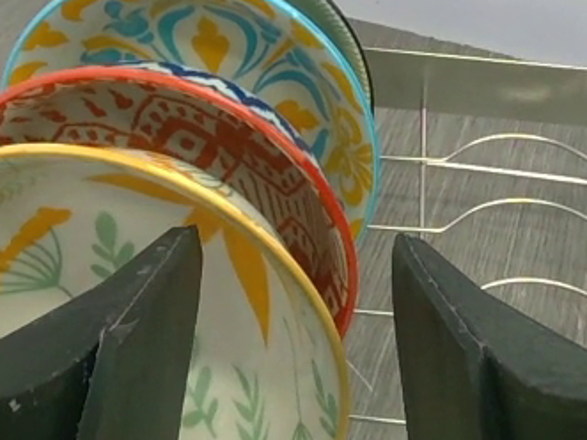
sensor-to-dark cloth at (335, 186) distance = No dark cloth in this image
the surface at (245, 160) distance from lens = 16.8 cm
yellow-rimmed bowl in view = Yes
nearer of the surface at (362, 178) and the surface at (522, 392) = The surface at (522, 392)
